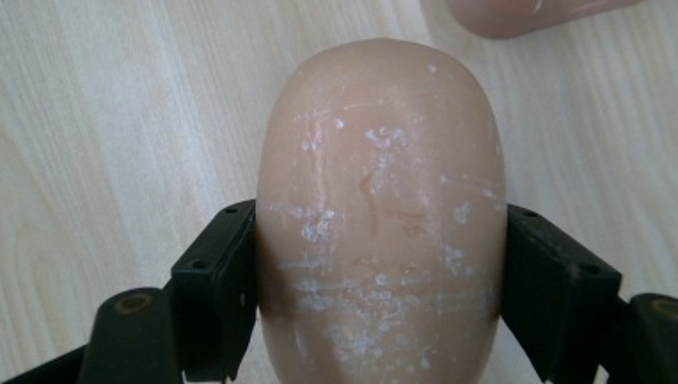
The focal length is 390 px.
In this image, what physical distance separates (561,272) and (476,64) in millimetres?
103

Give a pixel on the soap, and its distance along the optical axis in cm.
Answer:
[382, 242], 6.8 cm

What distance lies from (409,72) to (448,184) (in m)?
0.023

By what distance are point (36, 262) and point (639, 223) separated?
22.9 centimetres

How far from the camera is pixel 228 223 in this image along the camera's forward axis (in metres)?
0.080

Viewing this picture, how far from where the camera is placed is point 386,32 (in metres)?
0.147

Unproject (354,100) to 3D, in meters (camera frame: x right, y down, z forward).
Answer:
(0.003, -0.017, 0.071)

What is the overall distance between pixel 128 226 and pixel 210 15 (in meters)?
0.087

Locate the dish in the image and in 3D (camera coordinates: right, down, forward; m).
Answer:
[549, 4], at (0.071, -0.063, 0.131)

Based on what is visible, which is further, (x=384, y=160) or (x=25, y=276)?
(x=25, y=276)

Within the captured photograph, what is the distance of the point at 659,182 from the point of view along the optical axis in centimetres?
14.4

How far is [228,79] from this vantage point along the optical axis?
0.147m

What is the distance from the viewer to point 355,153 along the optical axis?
0.228 ft

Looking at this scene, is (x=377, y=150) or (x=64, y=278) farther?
(x=64, y=278)

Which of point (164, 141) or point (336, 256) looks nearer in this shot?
point (336, 256)

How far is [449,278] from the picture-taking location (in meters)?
0.069

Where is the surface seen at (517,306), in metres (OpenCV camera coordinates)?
(0.036, 0.023, 0.078)

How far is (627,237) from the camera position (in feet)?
0.471

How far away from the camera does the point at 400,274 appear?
68mm
